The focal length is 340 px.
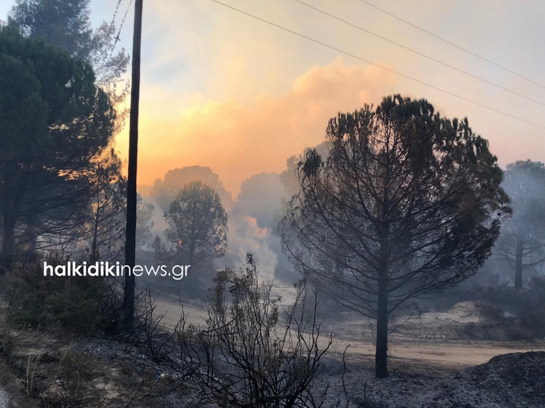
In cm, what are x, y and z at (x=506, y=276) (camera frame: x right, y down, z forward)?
(2782, 868, 4091)

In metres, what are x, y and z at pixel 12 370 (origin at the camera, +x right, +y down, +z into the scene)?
(-3.85, 2.47, 5.09)

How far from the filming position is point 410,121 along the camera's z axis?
10062mm

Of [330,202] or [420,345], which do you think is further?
[420,345]

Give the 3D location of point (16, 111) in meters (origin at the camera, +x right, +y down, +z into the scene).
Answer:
(-9.78, -3.54, 13.11)

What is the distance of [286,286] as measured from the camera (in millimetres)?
40719

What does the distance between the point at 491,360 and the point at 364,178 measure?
6.45m

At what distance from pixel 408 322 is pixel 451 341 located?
3.58m

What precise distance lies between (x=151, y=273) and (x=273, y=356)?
114 feet

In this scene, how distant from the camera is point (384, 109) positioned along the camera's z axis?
1092 centimetres

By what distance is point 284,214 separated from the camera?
46.1 m

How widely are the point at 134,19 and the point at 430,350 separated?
19.1m

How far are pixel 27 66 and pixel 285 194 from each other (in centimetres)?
5588

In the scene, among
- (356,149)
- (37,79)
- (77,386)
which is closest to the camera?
(77,386)

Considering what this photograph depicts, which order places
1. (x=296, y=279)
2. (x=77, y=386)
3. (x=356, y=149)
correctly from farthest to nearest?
(x=296, y=279), (x=356, y=149), (x=77, y=386)

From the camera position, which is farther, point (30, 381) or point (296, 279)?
point (296, 279)

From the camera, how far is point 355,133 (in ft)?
35.7

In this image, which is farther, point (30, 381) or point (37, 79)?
point (37, 79)

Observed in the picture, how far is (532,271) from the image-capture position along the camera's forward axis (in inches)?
1661

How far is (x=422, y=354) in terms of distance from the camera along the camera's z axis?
1662 cm

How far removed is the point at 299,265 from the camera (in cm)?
1361

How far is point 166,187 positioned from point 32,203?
5948 cm

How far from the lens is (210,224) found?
1286 inches
